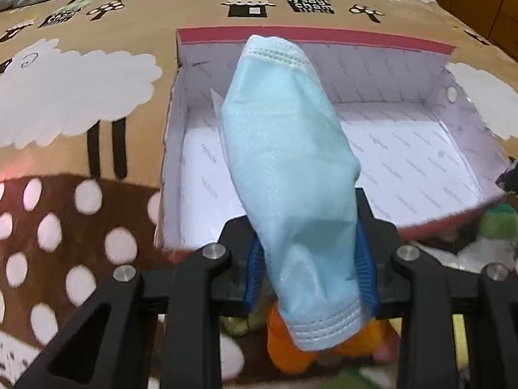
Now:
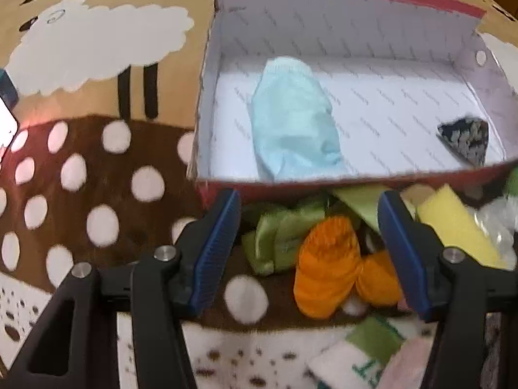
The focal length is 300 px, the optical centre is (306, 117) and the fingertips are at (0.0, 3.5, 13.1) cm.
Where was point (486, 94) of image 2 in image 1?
[459, 132]
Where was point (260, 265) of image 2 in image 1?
[235, 327]
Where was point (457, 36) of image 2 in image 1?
[426, 73]
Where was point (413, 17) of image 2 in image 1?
[380, 59]
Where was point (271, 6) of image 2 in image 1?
[234, 58]
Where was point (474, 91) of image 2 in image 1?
[447, 129]
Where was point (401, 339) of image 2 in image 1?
out of view
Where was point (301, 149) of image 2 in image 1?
[269, 207]
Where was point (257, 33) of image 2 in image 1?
[221, 85]
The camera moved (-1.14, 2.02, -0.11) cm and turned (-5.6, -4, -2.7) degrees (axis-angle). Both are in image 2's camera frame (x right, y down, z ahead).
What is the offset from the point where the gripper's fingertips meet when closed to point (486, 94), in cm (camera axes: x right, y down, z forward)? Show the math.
In image 1: (459, 132)
Lens distortion: too large to triangulate
Estimated depth ≈ 28.1 cm
Right of the camera ≈ 19.4 cm
Down from the camera ≈ -2.5 cm
Offset = (right, down, depth) − fingertips = (19.4, -2.5, 28.1) − (0.0, 3.5, 13.1) = (19.4, -6.0, 15.0) cm
Would closing now pinch that exact spot? no
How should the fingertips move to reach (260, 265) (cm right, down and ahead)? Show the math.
In image 1: (235, 327)
Lens distortion: too large to triangulate
Estimated depth ≈ 15.9 cm
Right of the camera ≈ -2.7 cm
Down from the camera ≈ 8.6 cm
Offset = (right, down, depth) − fingertips = (-2.7, 8.6, 15.9) − (0.0, 3.5, 13.1) = (-2.7, 5.1, 2.8) cm
Would closing now pinch that exact spot? no
